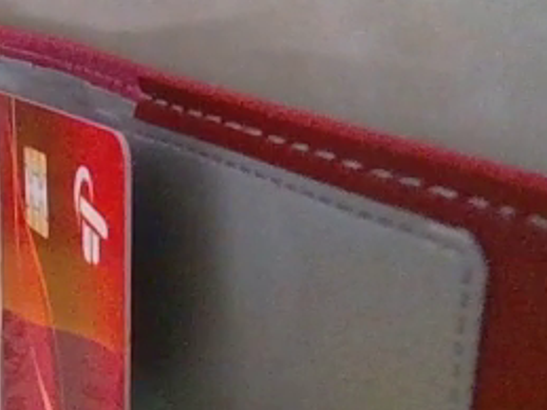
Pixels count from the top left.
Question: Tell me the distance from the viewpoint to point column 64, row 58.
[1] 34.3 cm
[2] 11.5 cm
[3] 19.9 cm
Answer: 2

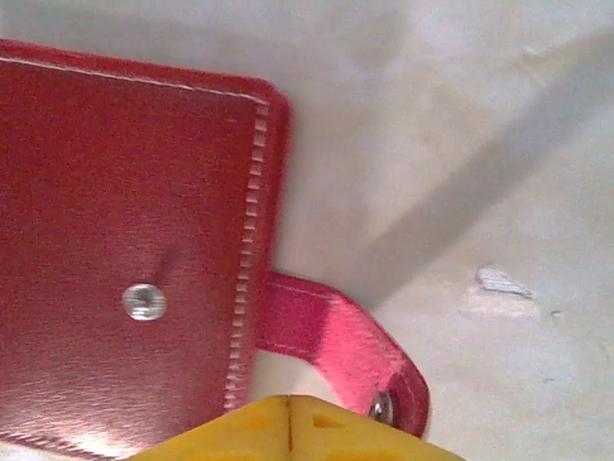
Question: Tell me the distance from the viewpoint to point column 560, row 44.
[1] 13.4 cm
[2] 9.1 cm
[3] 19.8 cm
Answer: 2

